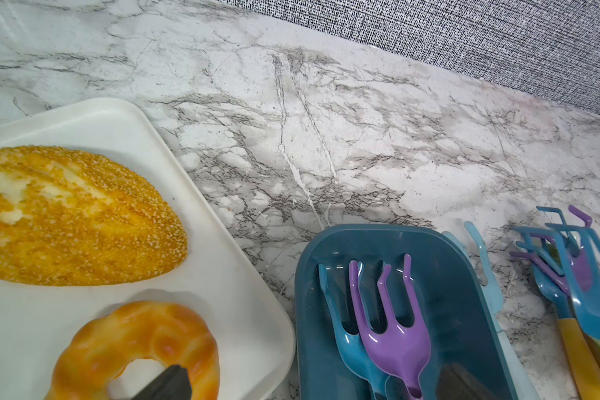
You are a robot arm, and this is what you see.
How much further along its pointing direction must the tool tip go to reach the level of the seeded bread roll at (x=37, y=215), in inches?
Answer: About 3.5 inches
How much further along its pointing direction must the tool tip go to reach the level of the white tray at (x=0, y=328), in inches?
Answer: About 2.8 inches
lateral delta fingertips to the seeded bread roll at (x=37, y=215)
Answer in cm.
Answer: 17.2 centimeters to the left
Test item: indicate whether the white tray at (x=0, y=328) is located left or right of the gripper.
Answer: Left
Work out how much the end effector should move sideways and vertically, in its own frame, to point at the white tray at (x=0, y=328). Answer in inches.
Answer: 8.4 inches to the left, 2.1 inches down
